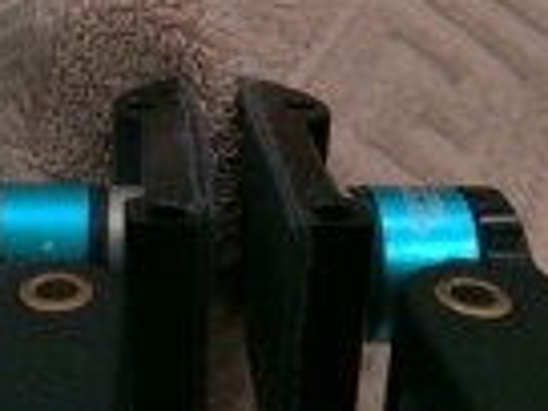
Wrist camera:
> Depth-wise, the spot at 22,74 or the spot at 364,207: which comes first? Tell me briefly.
Pretty sure it's the spot at 364,207.
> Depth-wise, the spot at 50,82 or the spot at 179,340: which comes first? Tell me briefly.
Pretty sure it's the spot at 179,340.
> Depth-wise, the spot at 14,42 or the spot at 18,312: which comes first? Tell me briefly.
Pretty sure it's the spot at 18,312.
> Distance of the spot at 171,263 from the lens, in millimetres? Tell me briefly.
Around 81 millimetres.
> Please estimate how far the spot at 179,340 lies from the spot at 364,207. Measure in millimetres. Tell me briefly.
Close to 21 millimetres.
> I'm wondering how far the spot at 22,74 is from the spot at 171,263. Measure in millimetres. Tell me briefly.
My estimate is 51 millimetres.
